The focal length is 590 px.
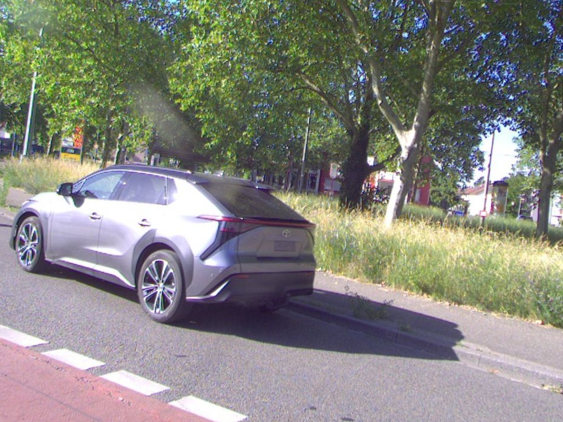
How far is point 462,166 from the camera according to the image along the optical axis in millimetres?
57491

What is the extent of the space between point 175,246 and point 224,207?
647mm

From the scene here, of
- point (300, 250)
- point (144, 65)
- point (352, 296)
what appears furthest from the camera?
point (144, 65)

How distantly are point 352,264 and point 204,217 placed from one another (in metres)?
4.85

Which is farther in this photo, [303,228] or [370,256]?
[370,256]

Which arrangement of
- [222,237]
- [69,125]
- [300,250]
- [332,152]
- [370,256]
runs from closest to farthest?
[222,237]
[300,250]
[370,256]
[69,125]
[332,152]

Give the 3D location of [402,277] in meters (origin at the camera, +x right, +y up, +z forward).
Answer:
(1.99, -1.04, 9.69)

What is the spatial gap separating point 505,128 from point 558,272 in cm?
3033

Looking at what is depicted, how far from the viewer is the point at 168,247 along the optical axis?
615 centimetres

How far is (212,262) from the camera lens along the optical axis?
19.2 ft

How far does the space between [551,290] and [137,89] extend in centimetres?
2077

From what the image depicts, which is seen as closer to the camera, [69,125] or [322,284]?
[322,284]

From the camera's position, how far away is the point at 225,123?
93.0 feet

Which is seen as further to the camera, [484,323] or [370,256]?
[370,256]

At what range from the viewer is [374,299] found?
8.73m

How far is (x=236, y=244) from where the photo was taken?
5.73 metres

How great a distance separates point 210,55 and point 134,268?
1197 cm

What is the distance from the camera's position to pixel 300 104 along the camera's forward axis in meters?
37.5

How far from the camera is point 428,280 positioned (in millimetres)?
9279

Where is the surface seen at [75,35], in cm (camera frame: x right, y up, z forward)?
(-815, 667, 2329)

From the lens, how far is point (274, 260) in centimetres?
588

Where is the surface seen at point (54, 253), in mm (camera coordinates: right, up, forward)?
(-2910, -525, 7662)

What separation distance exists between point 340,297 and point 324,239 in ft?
7.87
